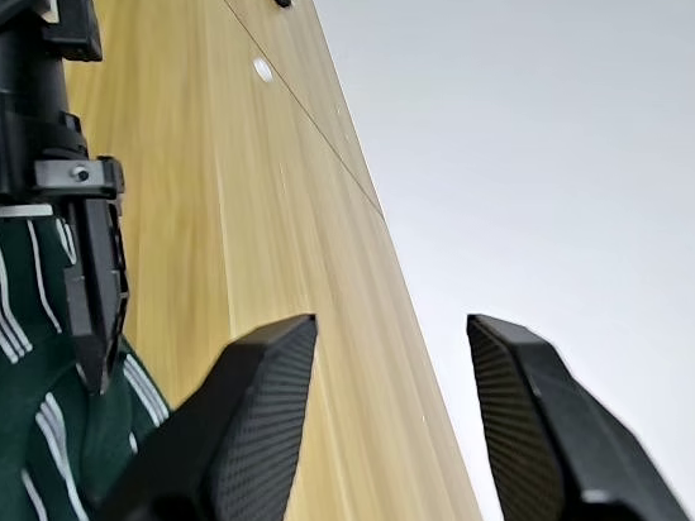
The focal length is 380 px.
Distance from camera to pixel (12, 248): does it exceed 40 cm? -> No.
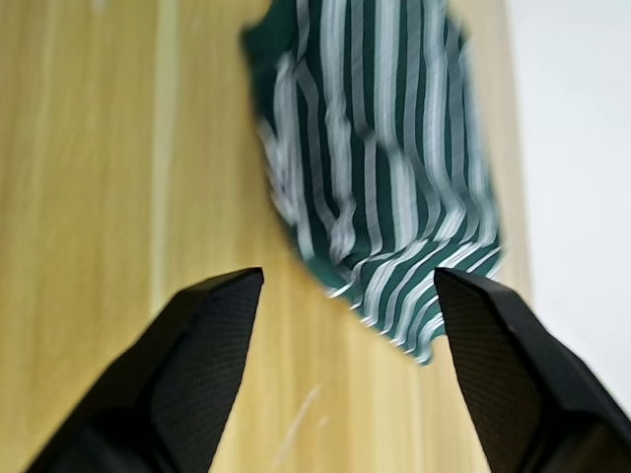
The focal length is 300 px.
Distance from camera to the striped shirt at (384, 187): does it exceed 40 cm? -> No.
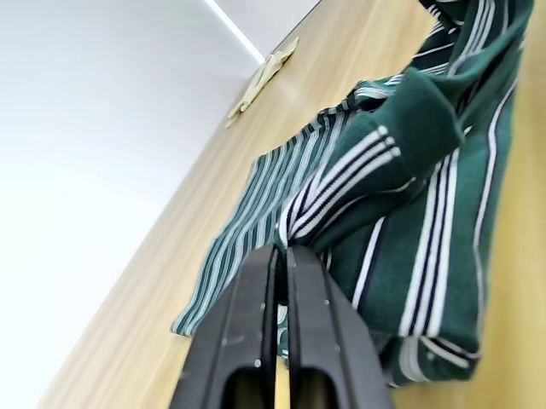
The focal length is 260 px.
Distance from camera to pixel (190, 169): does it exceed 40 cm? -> Yes.
